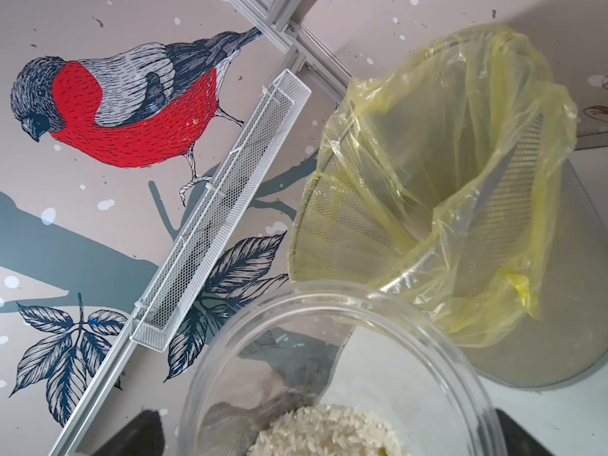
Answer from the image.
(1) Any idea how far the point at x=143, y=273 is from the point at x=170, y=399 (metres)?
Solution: Roughly 0.225 m in a straight line.
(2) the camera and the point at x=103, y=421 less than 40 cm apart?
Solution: no
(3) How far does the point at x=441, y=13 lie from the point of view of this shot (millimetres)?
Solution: Looks like 445 mm.
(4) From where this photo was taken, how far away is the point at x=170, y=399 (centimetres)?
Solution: The depth is 59.5 cm.
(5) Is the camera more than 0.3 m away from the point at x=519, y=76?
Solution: no
